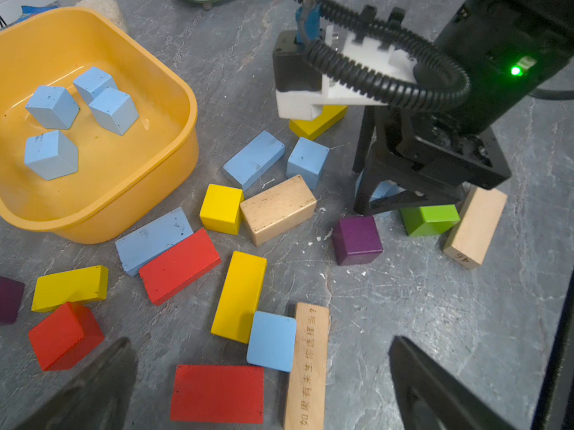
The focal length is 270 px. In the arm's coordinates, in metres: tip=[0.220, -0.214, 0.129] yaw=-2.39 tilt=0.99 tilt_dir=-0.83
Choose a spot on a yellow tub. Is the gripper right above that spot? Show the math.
Yellow tub: at (164, 161)
Spot straight below the gripper: (260, 348)
Error right in the image ≈ -0.076 m
Error up in the image ≈ 0.121 m
Image right, in the arm's axes = (cos(yaw), sin(yaw)) = (cos(-2.39), sin(-2.39)) = (-0.731, -0.683)
Image up, in the arm's axes = (-sin(yaw), cos(yaw)) = (0.683, -0.731)
Move = error right × image right + error up × image up = -0.076 × (-0.731, -0.683) + 0.121 × (0.683, -0.731) = (0.138, -0.037) m
Goal = tip + move = (0.220, -0.214) + (0.138, -0.037) = (0.358, -0.251) m
Length of the move = √(0.138² + (-0.037)²) = 0.143 m
Lined up (within 0.02 m)? 0.143 ≥ 0.02, so no
